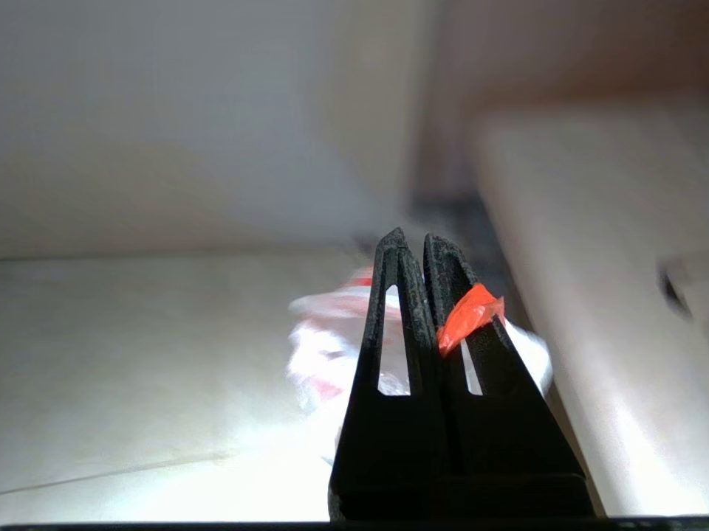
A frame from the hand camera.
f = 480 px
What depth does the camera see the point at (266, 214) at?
961 millimetres
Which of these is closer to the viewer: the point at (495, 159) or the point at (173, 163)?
the point at (495, 159)
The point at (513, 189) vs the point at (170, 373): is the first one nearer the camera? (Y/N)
Y
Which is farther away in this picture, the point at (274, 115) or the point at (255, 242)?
the point at (255, 242)
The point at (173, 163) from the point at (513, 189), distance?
555 millimetres
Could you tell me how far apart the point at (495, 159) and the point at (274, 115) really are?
345 millimetres
